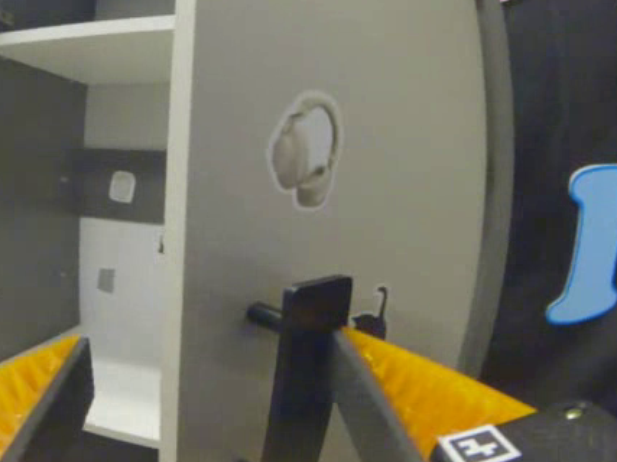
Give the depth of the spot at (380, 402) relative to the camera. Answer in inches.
~4.5in.
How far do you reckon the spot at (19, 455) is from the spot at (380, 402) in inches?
~3.4in.
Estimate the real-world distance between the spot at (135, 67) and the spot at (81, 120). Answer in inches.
~6.7in.
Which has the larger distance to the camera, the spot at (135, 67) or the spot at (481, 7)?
The spot at (135, 67).
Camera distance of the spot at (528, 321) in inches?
~29.9in.
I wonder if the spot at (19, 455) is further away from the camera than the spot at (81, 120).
No.
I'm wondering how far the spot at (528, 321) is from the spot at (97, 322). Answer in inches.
~28.8in.
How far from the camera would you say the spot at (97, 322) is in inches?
~26.9in.
